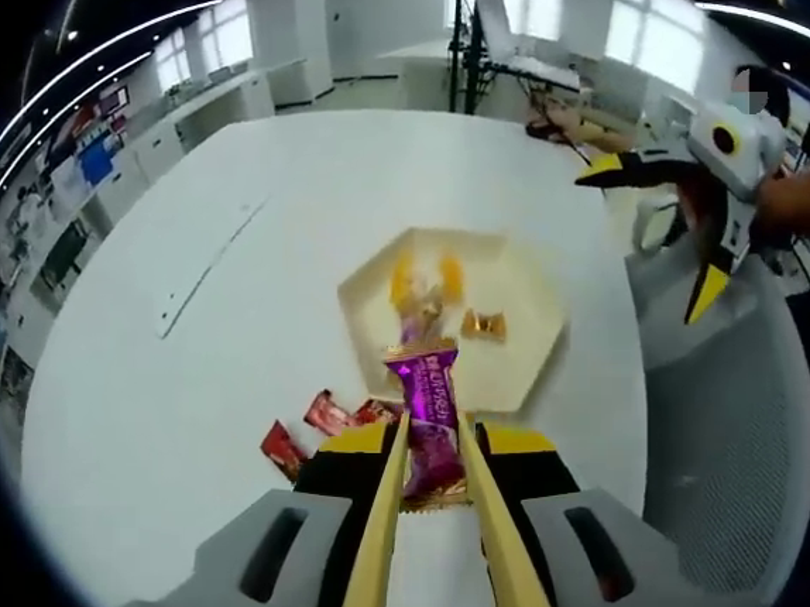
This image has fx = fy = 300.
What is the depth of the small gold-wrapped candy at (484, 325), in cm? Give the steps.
Physical span ≈ 4.2 cm
Endpoints: (462, 323), (505, 327)
Span in pixels = √((505 - 462)² + (327 - 323)²) = 43 px
Distance = focal length × physical span / span in pixels = 300 × 4.2 / 43 = 29.3 cm
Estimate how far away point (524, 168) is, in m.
0.489
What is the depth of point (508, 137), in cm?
58.0
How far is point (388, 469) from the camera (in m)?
0.075
